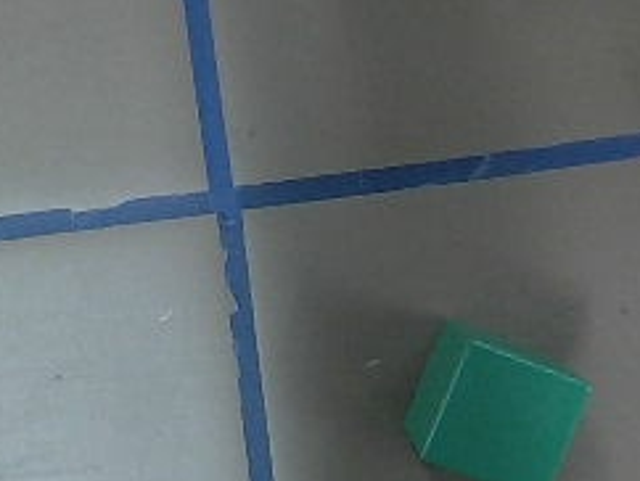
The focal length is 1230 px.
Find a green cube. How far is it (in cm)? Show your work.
Pixel: (495, 416)
Endpoints: (470, 476), (520, 348)
Size in pixels = sqrt((520 - 470)^2 + (476 - 348)^2) = 137 px
Real size: about 5.1 cm
Distance from the camera = focal length * real size / size in pixels = 1230 * 5.1 / 137 = 45.8 cm
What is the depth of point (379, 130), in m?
0.49
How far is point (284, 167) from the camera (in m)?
0.50
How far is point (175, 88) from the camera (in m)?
0.49
